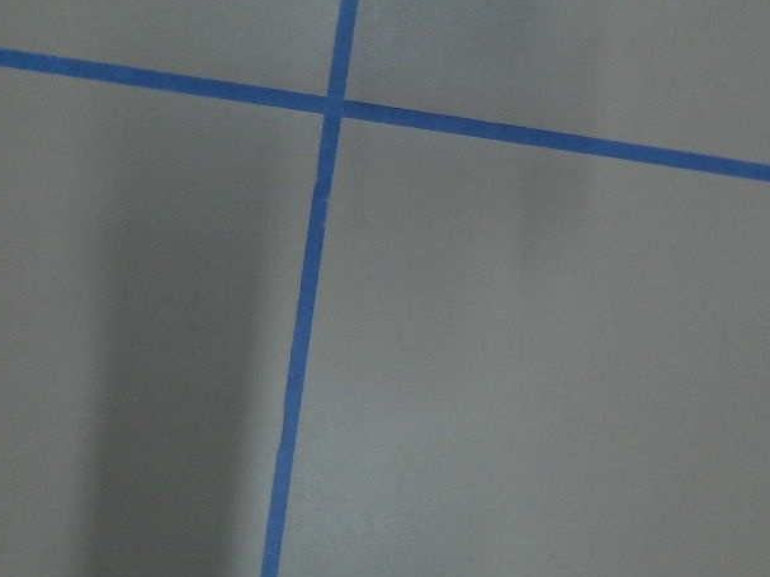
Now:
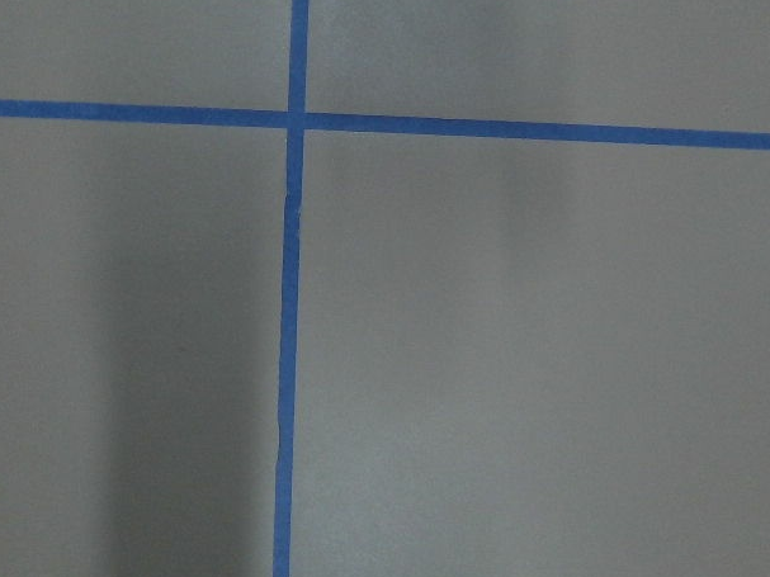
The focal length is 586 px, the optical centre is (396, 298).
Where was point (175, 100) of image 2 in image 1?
[212, 73]
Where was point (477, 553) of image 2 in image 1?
[469, 560]
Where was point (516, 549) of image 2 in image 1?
[508, 560]
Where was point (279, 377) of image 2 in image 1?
[289, 365]
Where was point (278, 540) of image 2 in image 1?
[271, 529]
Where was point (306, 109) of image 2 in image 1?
[345, 97]
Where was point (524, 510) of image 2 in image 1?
[520, 522]
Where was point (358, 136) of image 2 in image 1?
[395, 130]
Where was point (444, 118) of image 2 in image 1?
[483, 121]
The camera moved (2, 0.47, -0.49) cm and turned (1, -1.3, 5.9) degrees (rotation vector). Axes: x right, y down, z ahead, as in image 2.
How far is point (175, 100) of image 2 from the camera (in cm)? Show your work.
In image 1: (212, 73)
Lens distortion: small
Corrected for the turn = (212, 73) rotated by (-1, 1.3, -5.9) degrees = (206, 105)
Parallax in x = 206 - 175 = 31 px
Pixels from centre = 206 - 396 = -190 px
Depth = (focal length × move right - pixels from centre × move ahead) / parallax = (586 × 2 - (-190) × (-0.49)) / 31 = (1172 - 93.1) / 31 = 1078.9 / 31 = 34.8 cm
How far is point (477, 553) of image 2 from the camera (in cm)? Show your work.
In image 1: (469, 560)
Lens distortion: small
Corrected for the turn = (469, 560) rotated by (-1, 1.3, -5.9) degrees = (511, 564)
Parallax in x = 511 - 477 = 34 px
Pixels from centre = 511 - 396 = 115 px
Depth = (focal length × move right - pixels from centre × move ahead) / parallax = (586 × 2 - 115 × (-0.49)) / 34 = (1172 - (-56.35)) / 34 = 1228.35 / 34 = 36.1 cm
